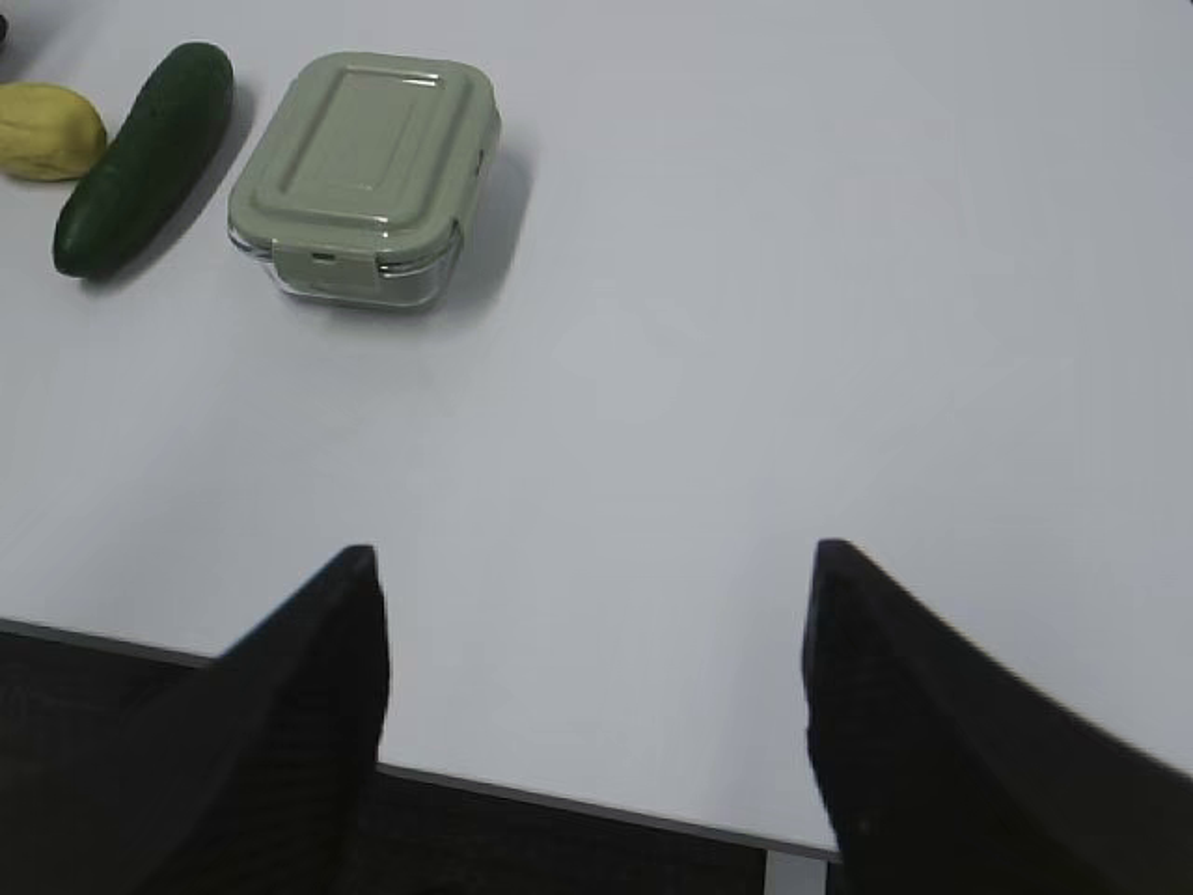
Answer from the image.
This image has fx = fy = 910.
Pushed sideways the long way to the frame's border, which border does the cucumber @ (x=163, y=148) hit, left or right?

right

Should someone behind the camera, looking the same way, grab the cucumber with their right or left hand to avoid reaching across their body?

left

